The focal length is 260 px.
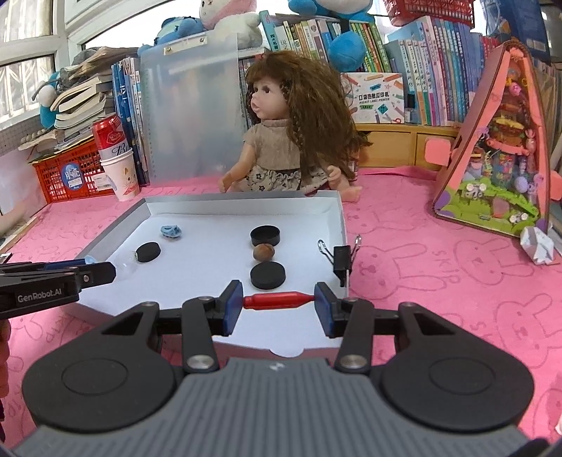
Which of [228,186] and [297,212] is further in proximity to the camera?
[228,186]

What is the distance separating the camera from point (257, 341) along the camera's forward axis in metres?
0.188

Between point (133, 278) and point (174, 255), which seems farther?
point (174, 255)

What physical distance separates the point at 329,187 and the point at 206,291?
251mm

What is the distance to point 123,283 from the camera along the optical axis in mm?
257

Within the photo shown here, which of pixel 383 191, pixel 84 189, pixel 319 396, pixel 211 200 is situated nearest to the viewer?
pixel 319 396

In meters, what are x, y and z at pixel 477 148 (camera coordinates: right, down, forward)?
(0.247, -0.093, 0.243)

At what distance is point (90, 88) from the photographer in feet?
1.343

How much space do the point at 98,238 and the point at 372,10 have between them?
0.694 metres

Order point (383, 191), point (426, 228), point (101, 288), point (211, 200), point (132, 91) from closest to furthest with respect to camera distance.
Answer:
point (101, 288) < point (426, 228) < point (211, 200) < point (383, 191) < point (132, 91)

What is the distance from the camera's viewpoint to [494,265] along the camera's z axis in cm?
21.6

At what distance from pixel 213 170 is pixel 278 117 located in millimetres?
193

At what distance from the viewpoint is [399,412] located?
38 millimetres

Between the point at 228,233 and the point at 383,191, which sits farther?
the point at 383,191

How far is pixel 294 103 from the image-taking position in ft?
1.079

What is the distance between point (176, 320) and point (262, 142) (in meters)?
0.346

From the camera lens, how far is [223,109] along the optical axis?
45.9 centimetres

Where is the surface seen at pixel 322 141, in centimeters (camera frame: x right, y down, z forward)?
(6.3, -11.4, 34.8)

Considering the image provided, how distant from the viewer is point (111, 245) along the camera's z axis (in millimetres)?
307

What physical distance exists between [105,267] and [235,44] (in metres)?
0.441

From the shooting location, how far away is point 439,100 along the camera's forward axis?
0.398 metres

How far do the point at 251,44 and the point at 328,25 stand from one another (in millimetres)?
159

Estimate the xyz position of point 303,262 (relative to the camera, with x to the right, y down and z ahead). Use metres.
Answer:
(0.026, 0.039, 0.263)
